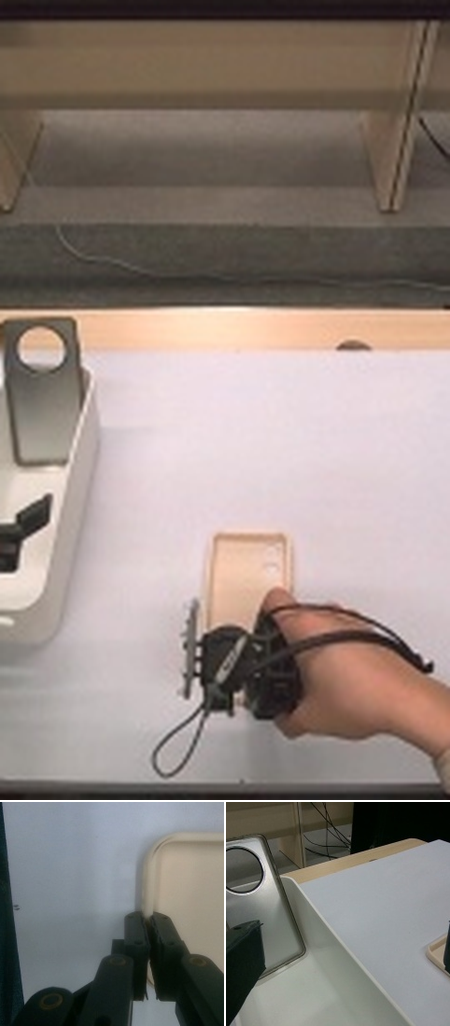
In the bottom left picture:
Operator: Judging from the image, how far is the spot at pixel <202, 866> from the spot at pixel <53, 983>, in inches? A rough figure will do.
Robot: 4 inches
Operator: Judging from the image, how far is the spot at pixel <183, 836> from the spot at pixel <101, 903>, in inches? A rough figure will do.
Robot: 2 inches
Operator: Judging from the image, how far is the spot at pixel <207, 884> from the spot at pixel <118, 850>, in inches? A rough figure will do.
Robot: 2 inches
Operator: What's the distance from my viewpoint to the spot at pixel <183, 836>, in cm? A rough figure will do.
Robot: 10 centimeters
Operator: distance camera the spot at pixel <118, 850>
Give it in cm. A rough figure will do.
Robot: 10 centimeters
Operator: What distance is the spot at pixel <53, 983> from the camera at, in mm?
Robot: 117 millimeters
